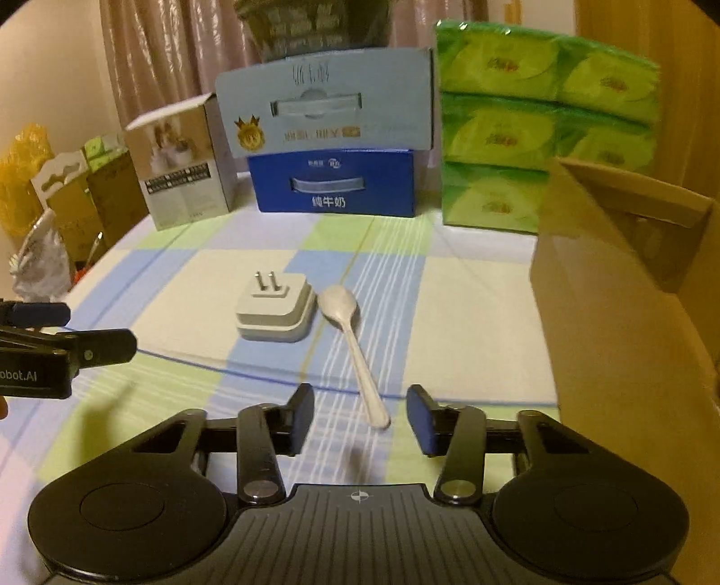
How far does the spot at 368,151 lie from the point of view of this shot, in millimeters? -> About 367 mm.
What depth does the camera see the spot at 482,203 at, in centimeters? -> 36.1 cm or so.
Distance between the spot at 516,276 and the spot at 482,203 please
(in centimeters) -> I get 10.3 cm.
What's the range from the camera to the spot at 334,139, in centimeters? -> It's 36.8 cm away.
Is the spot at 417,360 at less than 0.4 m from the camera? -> Yes
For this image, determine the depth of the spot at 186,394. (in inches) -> Depth: 9.5 in.
